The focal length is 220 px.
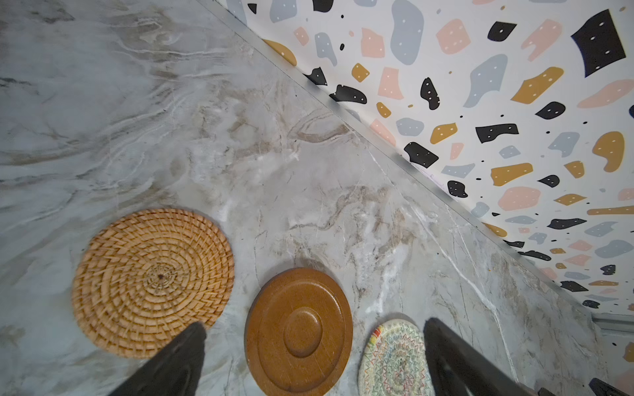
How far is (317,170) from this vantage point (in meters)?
0.273

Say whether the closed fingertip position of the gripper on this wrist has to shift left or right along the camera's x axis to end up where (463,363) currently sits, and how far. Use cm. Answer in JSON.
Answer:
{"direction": "right", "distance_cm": 4.7}

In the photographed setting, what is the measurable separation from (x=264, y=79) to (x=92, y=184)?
19.8cm

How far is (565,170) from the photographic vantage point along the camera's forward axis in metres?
0.304

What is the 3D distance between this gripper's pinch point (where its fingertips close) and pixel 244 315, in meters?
0.129

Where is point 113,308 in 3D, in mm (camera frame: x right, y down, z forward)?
(-145, 67, 161)

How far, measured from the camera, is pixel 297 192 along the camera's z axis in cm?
25.3

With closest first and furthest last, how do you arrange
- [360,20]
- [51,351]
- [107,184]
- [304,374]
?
[51,351]
[107,184]
[304,374]
[360,20]

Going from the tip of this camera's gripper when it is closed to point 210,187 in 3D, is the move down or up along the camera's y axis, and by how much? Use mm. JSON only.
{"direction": "up", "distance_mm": 70}

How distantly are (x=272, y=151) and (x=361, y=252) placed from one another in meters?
0.154

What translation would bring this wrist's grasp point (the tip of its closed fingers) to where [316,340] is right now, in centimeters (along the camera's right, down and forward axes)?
(0.5, 6.9, 12.4)

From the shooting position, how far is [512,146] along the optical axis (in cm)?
30.3

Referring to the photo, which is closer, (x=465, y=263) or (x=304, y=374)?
(x=304, y=374)

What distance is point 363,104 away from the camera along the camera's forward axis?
33.1 cm

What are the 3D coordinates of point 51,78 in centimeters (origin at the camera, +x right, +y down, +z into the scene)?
(-21.1, -10.0, 18.0)

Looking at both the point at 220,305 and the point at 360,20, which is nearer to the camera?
the point at 220,305

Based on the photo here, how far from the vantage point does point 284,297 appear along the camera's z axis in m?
0.211

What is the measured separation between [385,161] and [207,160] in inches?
9.47

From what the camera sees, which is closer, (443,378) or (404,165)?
(443,378)

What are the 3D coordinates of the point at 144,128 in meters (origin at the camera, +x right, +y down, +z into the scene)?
(-0.152, -0.069, 0.201)

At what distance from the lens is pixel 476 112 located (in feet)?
0.936

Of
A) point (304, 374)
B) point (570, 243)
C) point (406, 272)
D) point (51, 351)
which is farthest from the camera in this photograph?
point (570, 243)

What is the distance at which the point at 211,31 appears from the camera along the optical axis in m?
0.253

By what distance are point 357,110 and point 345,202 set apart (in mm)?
150

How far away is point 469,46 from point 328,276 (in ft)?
0.891

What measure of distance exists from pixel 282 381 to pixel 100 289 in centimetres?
15.8

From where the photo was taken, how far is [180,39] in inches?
9.22
